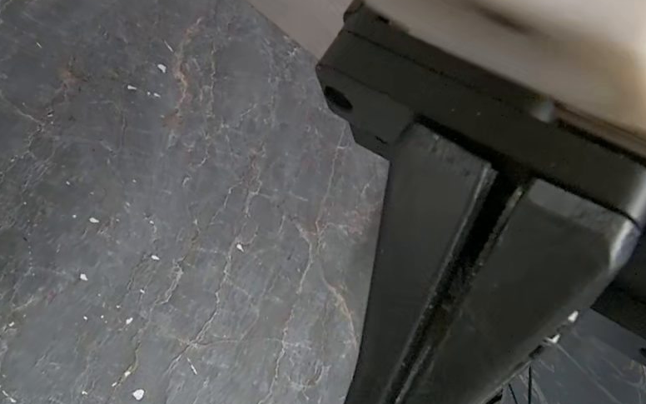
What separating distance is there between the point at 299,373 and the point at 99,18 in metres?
0.394

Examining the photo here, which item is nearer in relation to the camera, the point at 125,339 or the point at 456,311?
the point at 456,311

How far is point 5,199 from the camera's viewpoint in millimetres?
446

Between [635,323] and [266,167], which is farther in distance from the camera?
[266,167]

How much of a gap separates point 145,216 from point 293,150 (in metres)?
0.191

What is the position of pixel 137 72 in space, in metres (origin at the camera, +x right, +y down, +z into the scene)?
(-0.185, -0.119, 0.580)

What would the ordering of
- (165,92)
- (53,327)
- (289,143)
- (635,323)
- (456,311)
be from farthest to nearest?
1. (289,143)
2. (165,92)
3. (53,327)
4. (635,323)
5. (456,311)

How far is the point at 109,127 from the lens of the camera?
1.734 feet

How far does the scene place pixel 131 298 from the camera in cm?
44.8

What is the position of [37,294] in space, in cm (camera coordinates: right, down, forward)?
(-21.0, 6.5, 41.7)

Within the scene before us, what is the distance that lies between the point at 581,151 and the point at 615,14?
2.61 inches

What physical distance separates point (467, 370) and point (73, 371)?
14.65 inches

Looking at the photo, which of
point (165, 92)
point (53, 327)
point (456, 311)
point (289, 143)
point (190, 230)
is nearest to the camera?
point (456, 311)

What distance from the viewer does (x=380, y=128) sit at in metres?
0.126

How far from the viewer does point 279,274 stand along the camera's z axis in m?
0.527

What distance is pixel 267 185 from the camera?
1.902ft

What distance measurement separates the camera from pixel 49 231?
0.448 metres

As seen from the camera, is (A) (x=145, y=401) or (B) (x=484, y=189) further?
(A) (x=145, y=401)

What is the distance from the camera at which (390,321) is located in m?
0.107

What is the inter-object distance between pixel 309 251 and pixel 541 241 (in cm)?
46.7

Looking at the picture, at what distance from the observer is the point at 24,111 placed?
49.6 cm

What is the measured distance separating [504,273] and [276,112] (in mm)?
564

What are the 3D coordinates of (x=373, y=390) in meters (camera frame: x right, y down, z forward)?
(0.010, 0.034, 0.106)
